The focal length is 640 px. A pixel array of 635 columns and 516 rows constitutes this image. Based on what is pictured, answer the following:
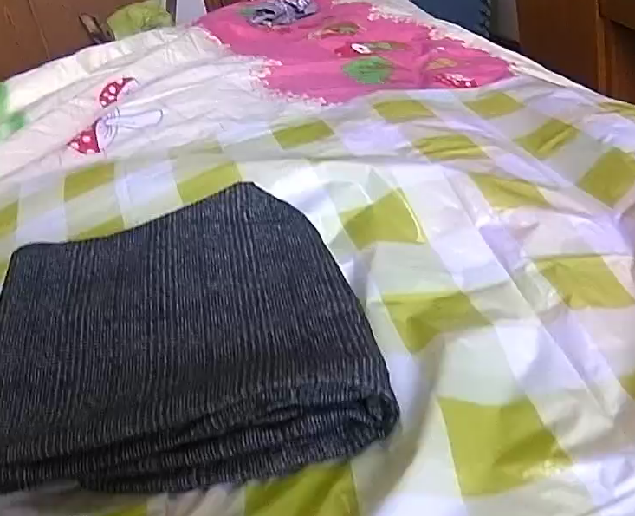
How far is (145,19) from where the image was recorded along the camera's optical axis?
79.58 inches

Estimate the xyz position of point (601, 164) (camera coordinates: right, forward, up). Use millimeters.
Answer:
(238, 505, 86)

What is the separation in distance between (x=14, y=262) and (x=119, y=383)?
0.14 meters

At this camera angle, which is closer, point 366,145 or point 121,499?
point 121,499

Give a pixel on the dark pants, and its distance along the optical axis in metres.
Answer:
(171, 353), 0.349 metres

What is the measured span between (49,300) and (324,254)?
0.17m

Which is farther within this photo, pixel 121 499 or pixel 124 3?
pixel 124 3

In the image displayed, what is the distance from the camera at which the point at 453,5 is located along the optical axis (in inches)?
90.74

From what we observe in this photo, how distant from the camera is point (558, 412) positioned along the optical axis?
297 millimetres

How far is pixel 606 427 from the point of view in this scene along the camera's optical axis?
28.0 centimetres

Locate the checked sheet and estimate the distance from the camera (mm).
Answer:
(609, 353), 330 mm

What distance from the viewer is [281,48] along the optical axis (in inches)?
37.12

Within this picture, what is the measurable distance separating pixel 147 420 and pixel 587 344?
238mm

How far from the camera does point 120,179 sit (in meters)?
0.59

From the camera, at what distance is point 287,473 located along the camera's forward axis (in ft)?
0.97

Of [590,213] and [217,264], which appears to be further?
[590,213]

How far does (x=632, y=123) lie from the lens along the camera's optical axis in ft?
1.79

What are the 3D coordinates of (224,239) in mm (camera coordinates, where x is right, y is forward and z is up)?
(-60, 424, 12)

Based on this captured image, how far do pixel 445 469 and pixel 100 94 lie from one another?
77.1 cm
